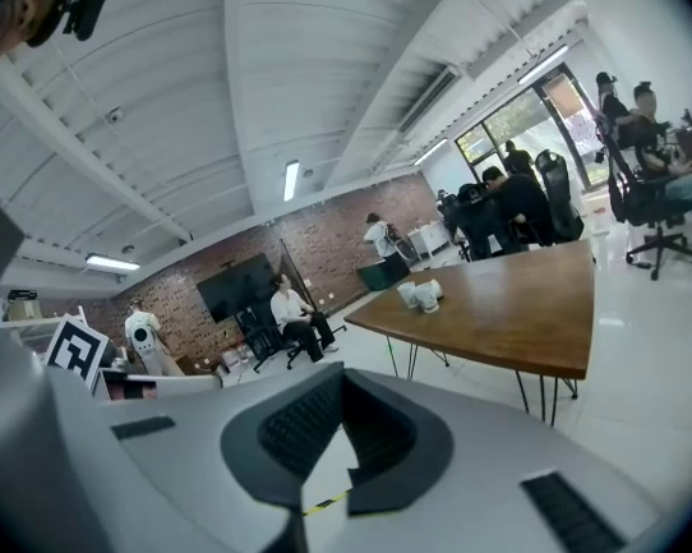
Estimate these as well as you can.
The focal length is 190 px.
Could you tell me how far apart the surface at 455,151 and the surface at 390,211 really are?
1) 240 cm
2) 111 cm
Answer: 1
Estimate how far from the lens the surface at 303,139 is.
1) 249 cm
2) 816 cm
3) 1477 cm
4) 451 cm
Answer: 1
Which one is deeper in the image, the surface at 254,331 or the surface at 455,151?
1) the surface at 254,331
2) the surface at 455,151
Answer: 2
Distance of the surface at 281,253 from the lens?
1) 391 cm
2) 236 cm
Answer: 1
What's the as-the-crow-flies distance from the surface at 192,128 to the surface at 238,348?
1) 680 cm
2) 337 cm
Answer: 2
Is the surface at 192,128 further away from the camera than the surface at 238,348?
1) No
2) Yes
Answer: 1
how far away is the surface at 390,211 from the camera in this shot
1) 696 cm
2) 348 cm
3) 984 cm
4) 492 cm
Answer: 4
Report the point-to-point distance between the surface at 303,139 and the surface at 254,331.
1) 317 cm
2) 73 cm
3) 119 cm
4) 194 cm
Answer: 1
